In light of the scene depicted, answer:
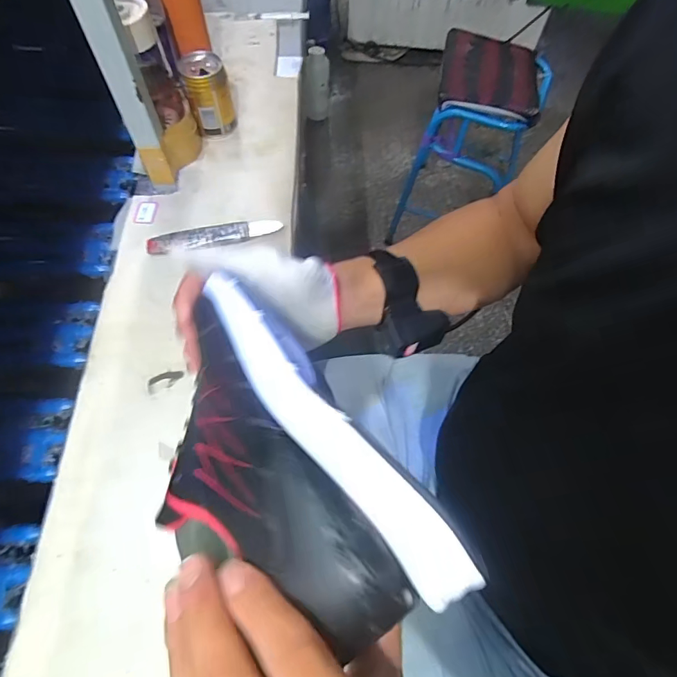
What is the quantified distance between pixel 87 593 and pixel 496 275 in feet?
1.54

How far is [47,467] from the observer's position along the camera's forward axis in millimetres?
502

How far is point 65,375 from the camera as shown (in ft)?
1.80

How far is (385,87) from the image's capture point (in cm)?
181.1

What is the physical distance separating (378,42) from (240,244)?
1702 mm

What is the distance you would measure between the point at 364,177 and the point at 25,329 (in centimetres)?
127.8

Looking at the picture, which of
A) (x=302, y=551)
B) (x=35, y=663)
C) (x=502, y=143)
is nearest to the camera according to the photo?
(x=302, y=551)

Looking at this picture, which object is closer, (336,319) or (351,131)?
(336,319)

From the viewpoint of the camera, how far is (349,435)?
197mm

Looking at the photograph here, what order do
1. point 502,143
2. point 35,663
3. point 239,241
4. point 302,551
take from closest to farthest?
point 302,551
point 35,663
point 239,241
point 502,143

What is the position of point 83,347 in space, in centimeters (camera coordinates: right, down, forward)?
(-32.8, 1.1, 57.0)

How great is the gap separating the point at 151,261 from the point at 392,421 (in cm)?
36.4

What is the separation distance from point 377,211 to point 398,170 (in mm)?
210

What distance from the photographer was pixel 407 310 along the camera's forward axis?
41.2cm

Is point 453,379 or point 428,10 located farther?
point 428,10

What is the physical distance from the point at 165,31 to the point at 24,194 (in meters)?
0.30

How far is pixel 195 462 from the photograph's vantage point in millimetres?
246

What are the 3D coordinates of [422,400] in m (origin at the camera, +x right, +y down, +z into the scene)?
(0.110, 0.081, 0.580)

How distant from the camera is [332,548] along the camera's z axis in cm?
18.7

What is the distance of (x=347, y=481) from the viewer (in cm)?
18.6

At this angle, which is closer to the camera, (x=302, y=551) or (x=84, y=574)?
(x=302, y=551)

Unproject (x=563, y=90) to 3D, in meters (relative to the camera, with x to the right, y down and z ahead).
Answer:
(0.930, -1.022, 1.834)

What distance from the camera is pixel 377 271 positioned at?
0.40 metres
